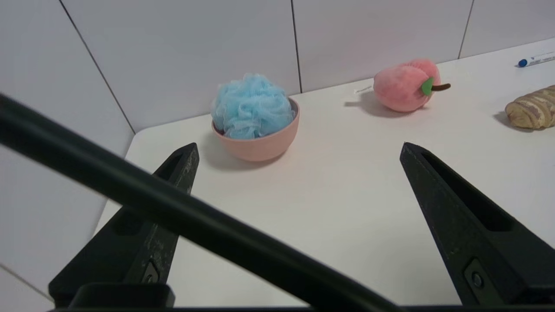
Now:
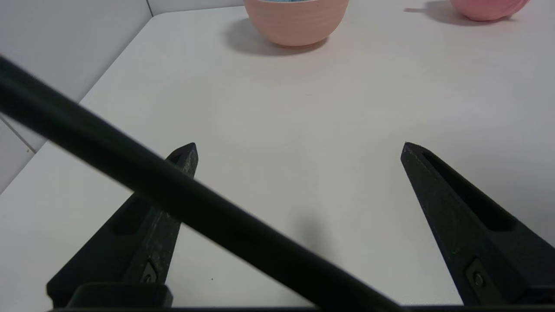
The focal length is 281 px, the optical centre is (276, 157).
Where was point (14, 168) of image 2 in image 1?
out of view
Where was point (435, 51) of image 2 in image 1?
[372, 149]
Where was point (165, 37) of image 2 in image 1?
[150, 157]
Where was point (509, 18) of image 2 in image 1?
[422, 107]
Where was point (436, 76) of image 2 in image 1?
[375, 176]
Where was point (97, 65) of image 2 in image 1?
[97, 202]
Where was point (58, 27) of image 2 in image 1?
[67, 186]
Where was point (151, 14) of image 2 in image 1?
[133, 132]
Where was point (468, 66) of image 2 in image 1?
[397, 163]
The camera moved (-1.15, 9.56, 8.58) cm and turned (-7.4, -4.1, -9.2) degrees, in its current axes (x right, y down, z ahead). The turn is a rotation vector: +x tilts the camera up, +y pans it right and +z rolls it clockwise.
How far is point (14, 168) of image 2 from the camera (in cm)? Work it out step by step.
Same point in image 1: out of view, so can't triangulate
Depth by eye ~ 25.7 cm
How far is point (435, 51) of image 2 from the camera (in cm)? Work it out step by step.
Same point in image 1: (372, 149)
Lens distortion: small
With the camera's turn undone = (372, 149) rotated by (7.4, 4.1, 9.2) degrees = (399, 130)
Parallax in y = 130 - 51 = 79 px
Pixels from centre = 130 - 157 = -27 px
Depth = (focal length * move down - pixels from centre * move ahead) / parallax = (281 * 9.56 - (-27) * 8.58) / 79 = (2686.36 - (-231.66)) / 79 = 2918.02 / 79 = 36.9 cm
